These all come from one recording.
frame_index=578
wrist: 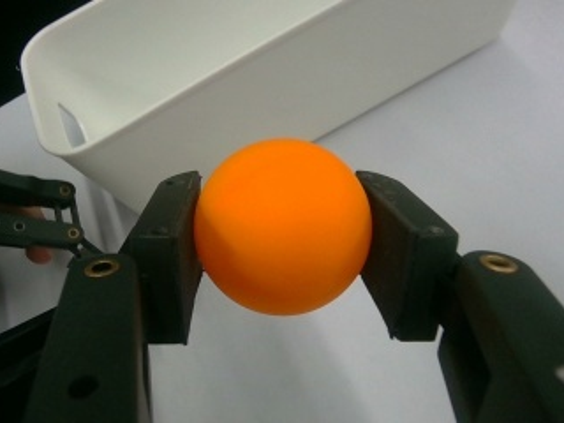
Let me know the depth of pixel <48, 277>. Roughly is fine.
about 10 in
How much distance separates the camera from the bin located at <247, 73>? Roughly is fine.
about 7 in
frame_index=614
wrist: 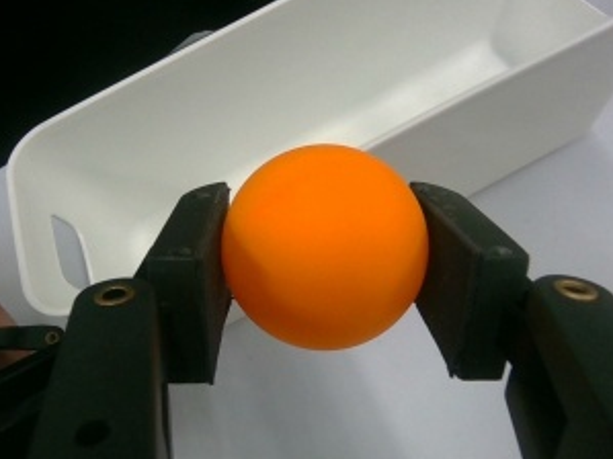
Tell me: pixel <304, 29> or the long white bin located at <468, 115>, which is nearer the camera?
the long white bin located at <468, 115>
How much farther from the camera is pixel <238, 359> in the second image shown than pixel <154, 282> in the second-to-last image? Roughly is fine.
6 in
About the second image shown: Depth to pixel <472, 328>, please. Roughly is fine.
about 3 in
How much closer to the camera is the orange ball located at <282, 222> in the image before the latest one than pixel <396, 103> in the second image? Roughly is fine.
8 in
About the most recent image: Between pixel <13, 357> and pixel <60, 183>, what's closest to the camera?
pixel <13, 357>
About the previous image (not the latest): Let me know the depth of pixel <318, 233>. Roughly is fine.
about 3 in
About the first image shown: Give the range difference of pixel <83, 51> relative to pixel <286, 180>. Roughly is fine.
about 5 in
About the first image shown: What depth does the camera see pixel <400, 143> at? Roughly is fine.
about 10 in
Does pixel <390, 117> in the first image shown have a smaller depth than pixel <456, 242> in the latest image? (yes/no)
no
